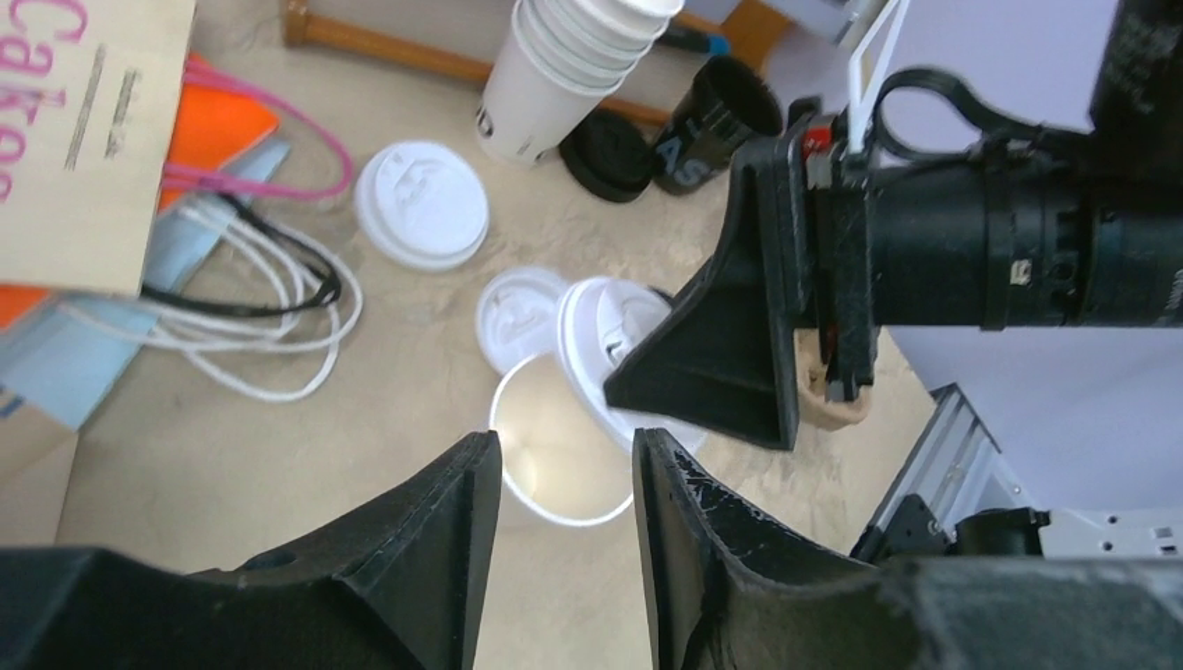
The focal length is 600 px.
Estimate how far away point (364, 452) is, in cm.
34.5
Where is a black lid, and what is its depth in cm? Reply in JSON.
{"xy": [606, 147], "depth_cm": 51.5}
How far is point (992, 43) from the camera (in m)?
0.563
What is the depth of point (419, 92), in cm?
46.0
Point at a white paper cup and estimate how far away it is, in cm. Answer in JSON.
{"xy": [564, 464], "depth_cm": 29.2}
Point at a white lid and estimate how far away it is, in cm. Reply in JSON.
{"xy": [420, 196], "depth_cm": 39.5}
